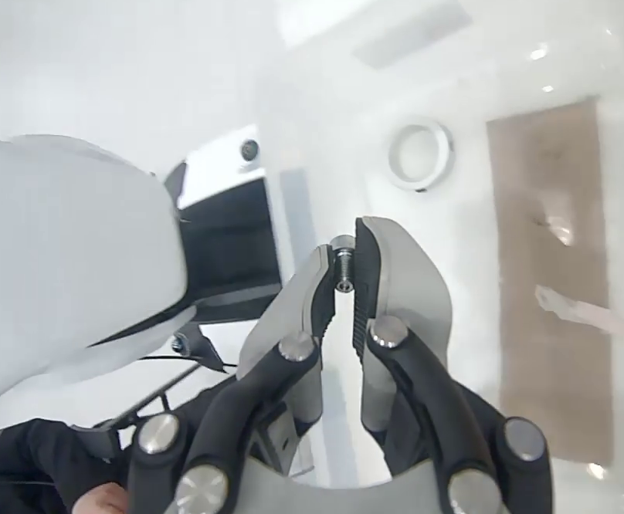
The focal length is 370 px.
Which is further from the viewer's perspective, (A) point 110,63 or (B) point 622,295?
(A) point 110,63

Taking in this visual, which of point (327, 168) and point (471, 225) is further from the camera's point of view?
point (327, 168)

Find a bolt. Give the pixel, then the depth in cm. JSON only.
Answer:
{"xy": [341, 260], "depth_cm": 12.1}

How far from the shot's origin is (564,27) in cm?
19.2

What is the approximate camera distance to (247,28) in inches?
46.96

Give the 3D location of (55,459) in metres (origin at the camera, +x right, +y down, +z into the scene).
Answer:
(-0.561, 0.446, 0.815)

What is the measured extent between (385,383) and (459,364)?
0.191 meters

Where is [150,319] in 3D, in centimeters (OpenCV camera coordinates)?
(-16.9, 6.7, 40.5)

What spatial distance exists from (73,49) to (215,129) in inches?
43.94

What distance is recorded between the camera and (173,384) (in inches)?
49.89

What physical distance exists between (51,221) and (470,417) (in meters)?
0.309

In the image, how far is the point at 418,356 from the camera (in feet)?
0.270

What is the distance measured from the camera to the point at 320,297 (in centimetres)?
10.8

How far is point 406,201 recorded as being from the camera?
0.855 feet

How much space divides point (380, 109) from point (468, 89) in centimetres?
6.2

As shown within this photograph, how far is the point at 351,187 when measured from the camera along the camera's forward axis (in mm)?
285

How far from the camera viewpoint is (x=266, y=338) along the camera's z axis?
9.5 centimetres

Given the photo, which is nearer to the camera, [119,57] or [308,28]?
[308,28]
